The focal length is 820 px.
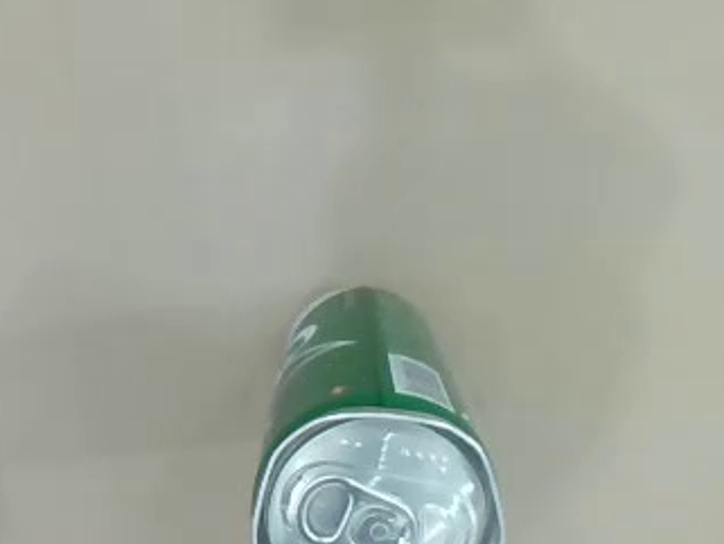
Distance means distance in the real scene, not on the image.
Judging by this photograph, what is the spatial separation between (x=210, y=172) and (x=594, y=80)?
13.7cm

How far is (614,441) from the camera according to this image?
304 millimetres

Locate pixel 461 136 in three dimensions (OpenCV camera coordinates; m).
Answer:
(0.034, -0.047, 0.278)

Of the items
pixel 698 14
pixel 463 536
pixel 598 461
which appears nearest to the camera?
pixel 463 536

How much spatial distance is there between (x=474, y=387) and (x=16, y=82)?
0.20m

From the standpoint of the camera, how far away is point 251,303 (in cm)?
29.0

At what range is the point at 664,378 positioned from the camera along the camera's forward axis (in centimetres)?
29.9

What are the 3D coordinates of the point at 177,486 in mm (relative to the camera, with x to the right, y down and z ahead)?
(-72, 83, 306)

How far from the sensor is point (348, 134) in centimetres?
27.8

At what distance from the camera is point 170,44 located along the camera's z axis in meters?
0.27

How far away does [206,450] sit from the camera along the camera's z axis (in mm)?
303

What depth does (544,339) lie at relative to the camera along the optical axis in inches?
11.61

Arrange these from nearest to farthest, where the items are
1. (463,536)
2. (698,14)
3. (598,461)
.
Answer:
(463,536)
(698,14)
(598,461)

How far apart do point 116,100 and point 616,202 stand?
0.590 feet

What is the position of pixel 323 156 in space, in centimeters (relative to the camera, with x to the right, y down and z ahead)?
(-1.3, -4.0, 27.9)

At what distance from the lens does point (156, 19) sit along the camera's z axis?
0.878 ft

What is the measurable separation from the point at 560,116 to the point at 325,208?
0.09 meters

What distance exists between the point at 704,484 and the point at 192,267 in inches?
8.71

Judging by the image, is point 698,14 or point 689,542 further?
point 689,542

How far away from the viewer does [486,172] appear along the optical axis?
281 millimetres

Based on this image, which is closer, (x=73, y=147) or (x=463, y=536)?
(x=463, y=536)

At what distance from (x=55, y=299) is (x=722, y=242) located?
249 mm

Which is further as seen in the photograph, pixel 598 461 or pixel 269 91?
pixel 598 461
